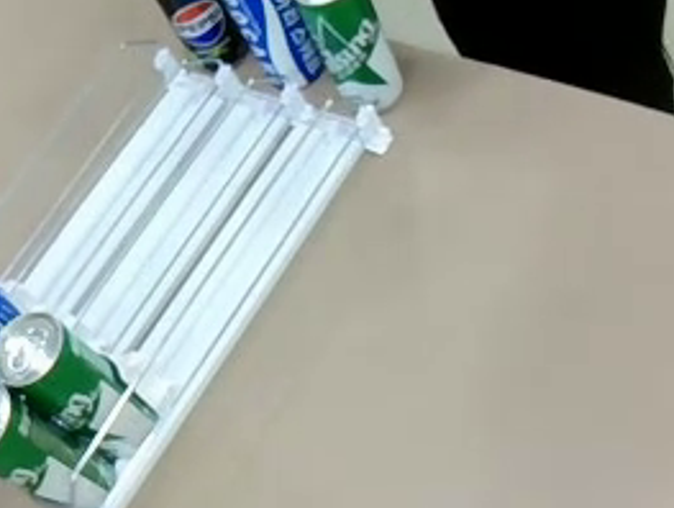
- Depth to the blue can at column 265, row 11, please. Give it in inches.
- 28.2 in
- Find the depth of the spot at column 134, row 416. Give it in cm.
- 63.6 cm
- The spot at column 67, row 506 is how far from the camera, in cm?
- 60.7 cm
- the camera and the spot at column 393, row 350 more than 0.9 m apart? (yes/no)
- no
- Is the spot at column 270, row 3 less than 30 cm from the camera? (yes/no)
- no
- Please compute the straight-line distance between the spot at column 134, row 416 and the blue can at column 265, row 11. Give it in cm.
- 32.6 cm
